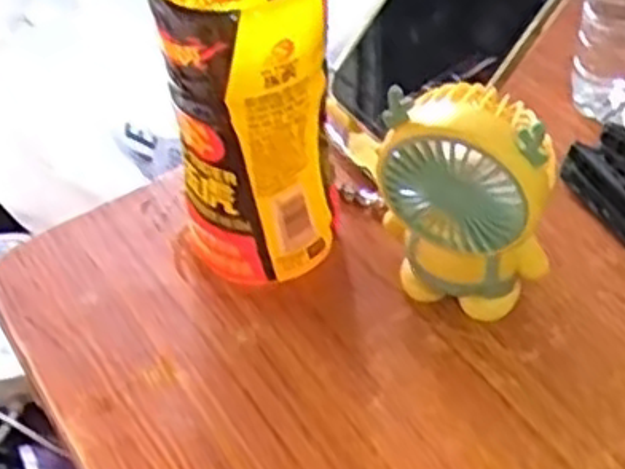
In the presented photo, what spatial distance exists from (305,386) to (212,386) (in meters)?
0.04

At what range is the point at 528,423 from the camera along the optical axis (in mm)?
396

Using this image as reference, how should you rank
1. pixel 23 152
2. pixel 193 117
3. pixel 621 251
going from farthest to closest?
pixel 23 152 → pixel 621 251 → pixel 193 117

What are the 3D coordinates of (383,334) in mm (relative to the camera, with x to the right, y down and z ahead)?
(31, 44, 429)

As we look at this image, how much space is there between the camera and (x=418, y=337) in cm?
42.9

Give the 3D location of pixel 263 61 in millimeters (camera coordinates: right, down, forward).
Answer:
(-18, -65, 359)

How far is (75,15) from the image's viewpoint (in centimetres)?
80.3

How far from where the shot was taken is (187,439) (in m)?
0.41

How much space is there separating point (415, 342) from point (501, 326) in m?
0.04

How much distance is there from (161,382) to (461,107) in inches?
6.84

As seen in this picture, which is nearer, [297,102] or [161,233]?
[297,102]

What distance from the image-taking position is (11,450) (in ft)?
2.58

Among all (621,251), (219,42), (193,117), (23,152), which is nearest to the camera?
(219,42)

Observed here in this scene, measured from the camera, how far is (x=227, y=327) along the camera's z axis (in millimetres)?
435

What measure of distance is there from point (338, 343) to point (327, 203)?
0.208ft

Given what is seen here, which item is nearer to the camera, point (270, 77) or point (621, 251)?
point (270, 77)

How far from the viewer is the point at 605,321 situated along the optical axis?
42.7cm

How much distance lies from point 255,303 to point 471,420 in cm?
11.2

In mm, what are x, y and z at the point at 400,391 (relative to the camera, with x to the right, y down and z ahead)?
(37, 66, 409)

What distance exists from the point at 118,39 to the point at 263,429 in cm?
50.3

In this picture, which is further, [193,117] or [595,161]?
[595,161]

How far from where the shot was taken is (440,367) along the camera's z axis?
41.8 cm

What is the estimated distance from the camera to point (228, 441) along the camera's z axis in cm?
40.3
